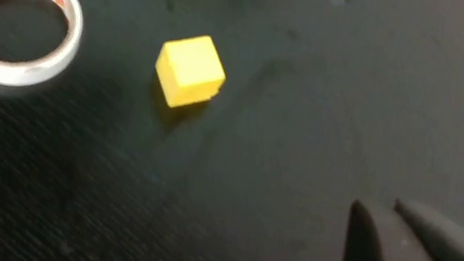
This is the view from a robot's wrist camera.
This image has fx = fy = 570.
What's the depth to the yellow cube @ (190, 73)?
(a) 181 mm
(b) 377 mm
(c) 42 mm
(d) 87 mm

b

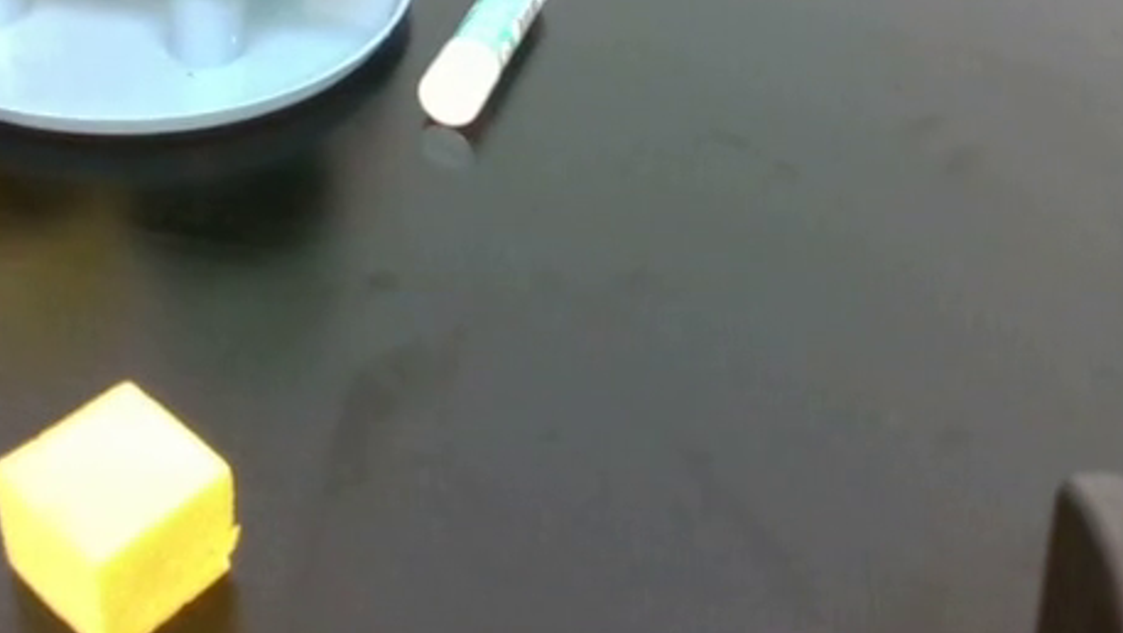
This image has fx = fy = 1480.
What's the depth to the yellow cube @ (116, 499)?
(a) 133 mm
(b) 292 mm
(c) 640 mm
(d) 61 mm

b

